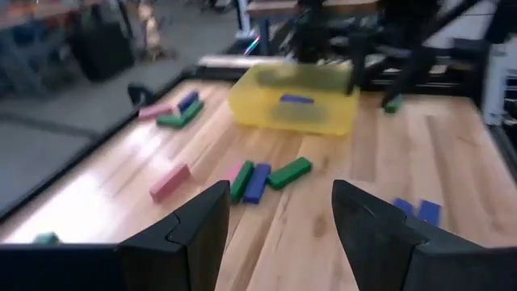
<question>What lateral correction lines the TCP up with the green block at (299, 166)? Use centimeters.</question>
<answer>right by 5.2</answer>
<question>How far apart sideways are the gripper tips and the pink block at (178, 175), and in what direction? Use centimeters.</question>
<answer>left by 14.7</answer>
<question>Looking at this frame, how far are the fingertips from the yellow tray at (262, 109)? Use centimeters. Number only.</question>
<answer>42.0</answer>
<question>Horizontal alignment with the purple block at (255, 187) requires moving which way, left or right?</question>
<answer>left</answer>
